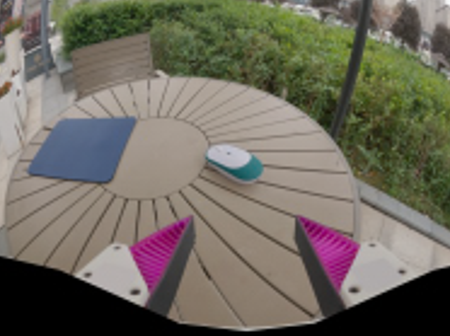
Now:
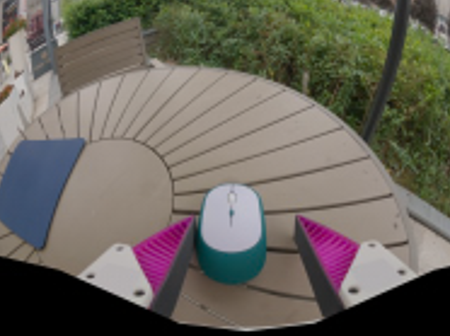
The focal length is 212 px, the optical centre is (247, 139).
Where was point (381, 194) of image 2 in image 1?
[329, 149]
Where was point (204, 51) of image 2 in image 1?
[193, 67]
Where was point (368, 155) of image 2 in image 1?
[322, 131]
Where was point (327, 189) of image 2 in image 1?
[296, 143]
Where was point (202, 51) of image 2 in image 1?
[191, 67]
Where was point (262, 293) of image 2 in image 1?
[265, 184]
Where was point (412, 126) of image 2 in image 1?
[379, 134]
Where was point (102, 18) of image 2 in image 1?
[98, 27]
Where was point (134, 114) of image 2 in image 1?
[170, 104]
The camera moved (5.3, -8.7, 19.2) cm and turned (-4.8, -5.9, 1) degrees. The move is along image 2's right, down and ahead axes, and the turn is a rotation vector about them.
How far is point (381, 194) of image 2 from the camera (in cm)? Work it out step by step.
Same point in image 1: (329, 149)
Lens distortion: too large to triangulate
Estimated depth ~ 22.0 cm
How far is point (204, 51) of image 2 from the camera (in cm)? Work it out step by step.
Same point in image 1: (193, 67)
Lens distortion: too large to triangulate
Estimated depth ~ 212.0 cm
